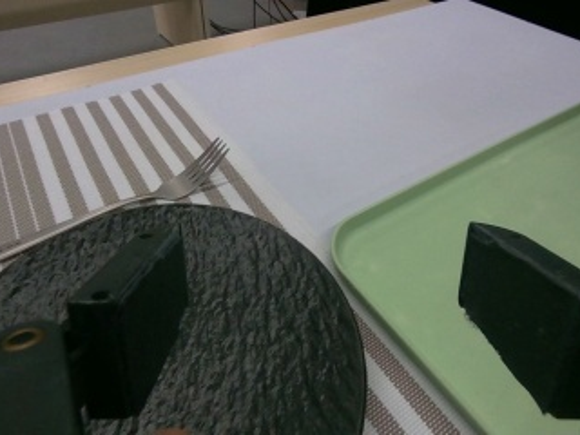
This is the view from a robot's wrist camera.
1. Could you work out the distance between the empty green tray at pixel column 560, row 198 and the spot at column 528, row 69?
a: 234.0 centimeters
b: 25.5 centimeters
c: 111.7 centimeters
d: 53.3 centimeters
b
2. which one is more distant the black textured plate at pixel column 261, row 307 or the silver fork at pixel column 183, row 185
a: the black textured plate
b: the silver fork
b
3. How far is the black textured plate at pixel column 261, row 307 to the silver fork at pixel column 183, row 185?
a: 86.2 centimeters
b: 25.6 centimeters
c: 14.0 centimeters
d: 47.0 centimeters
c
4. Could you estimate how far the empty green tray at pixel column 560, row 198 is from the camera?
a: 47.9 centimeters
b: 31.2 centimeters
b
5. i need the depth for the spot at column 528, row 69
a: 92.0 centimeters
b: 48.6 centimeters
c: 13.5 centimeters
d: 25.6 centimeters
b
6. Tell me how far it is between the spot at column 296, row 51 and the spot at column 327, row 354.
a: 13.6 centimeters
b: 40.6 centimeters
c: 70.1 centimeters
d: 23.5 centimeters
b
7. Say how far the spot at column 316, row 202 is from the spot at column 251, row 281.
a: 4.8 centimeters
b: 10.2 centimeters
b
